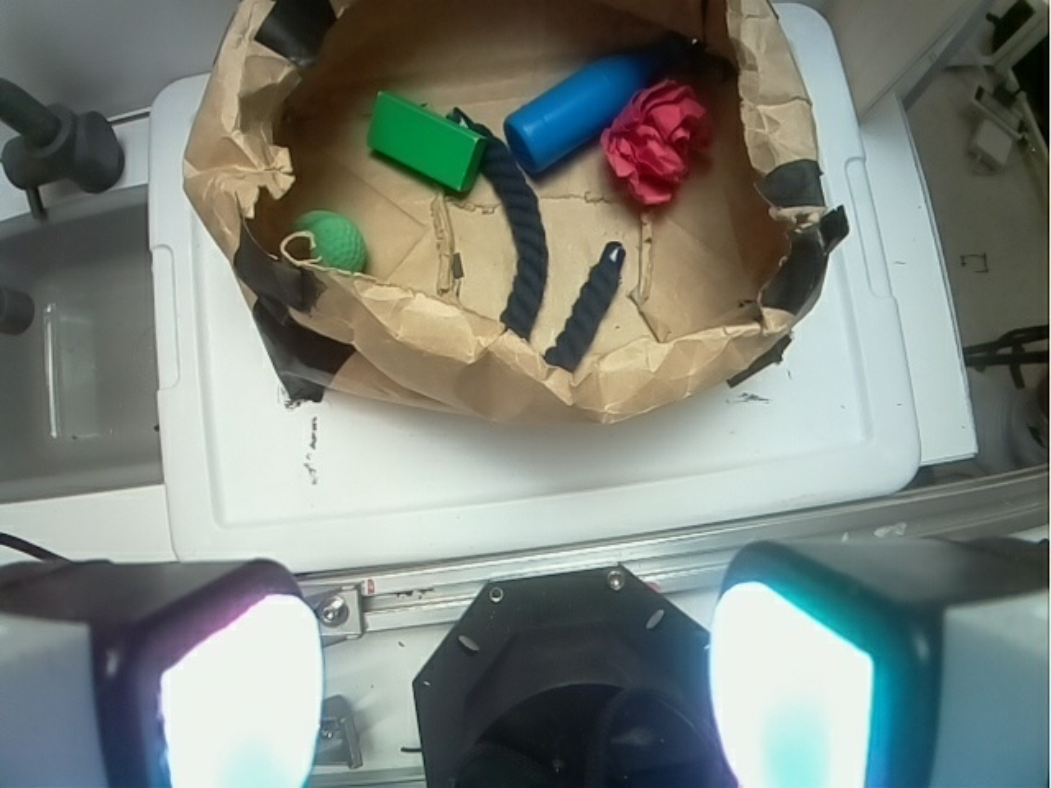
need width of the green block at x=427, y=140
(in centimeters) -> About 3.1 centimeters.
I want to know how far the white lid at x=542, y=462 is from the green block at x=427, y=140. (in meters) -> About 0.186 meters.
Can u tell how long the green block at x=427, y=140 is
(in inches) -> About 2.6 inches.
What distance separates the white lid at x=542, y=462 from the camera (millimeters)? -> About 301 millimeters.
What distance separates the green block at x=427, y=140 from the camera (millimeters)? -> About 289 millimeters.
